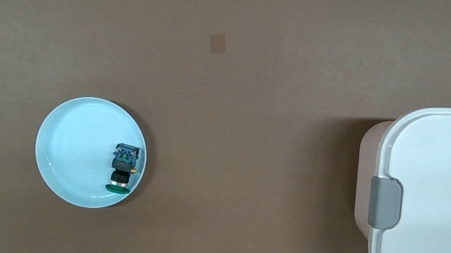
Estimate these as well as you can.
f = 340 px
Q1. Is the light blue plate small enough across to fit a 3.3 inches opening?
A1. No

